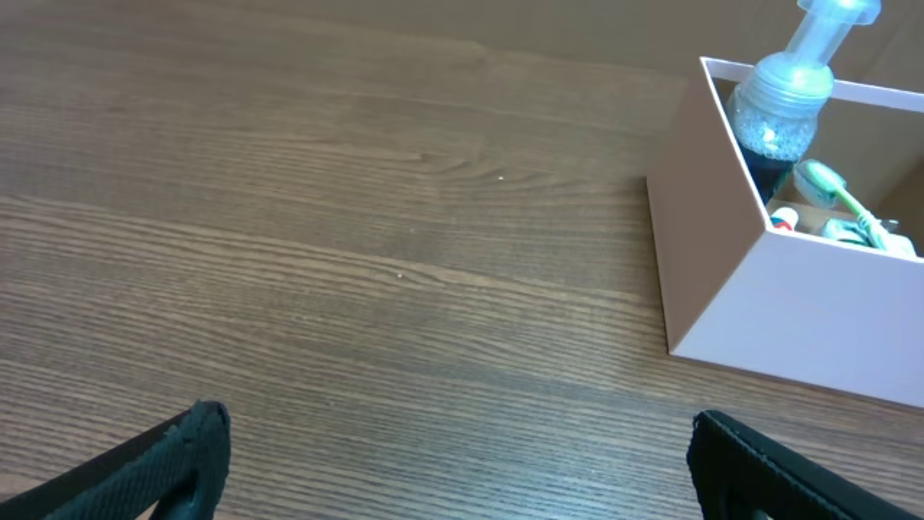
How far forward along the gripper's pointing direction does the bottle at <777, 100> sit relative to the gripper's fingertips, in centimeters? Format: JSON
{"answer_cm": 20.0}
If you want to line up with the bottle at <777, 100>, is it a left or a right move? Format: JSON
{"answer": "right"}
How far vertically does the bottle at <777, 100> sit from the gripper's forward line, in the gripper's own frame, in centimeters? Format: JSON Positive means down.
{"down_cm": -3.9}
